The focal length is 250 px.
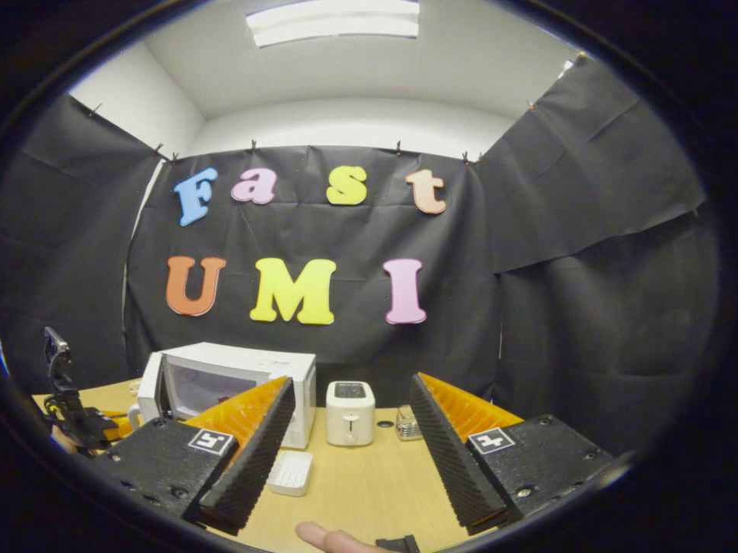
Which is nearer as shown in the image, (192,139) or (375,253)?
(375,253)

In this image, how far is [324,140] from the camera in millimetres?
1238

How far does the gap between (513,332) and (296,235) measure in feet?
3.354

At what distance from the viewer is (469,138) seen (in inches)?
56.55

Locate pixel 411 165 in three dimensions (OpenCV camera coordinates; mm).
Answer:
(238, -662, 1167)

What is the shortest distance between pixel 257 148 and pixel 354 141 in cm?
55.4

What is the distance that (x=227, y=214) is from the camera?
0.984 meters

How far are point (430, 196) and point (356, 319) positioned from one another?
0.737m

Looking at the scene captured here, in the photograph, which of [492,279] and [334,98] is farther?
[334,98]

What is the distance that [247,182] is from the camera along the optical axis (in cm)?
103.4

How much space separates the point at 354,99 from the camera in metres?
1.549

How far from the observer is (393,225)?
3.457ft

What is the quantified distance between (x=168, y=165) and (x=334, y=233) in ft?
3.526

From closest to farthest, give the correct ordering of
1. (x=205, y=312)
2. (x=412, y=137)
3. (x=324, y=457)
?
(x=324, y=457) → (x=205, y=312) → (x=412, y=137)

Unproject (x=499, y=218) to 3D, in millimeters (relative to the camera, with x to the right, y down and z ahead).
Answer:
(599, -299, 982)

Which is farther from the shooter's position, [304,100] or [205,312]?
[304,100]

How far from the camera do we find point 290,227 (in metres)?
1.038

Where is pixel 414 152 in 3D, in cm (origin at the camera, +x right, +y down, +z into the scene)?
(27.1, -77.9, 119.2)

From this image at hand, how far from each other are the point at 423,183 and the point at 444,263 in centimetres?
46.9

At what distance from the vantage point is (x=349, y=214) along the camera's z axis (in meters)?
1.067

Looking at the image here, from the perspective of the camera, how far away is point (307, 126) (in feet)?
4.541

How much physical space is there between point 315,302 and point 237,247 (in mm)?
450

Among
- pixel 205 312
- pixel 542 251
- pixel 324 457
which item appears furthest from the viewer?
pixel 205 312
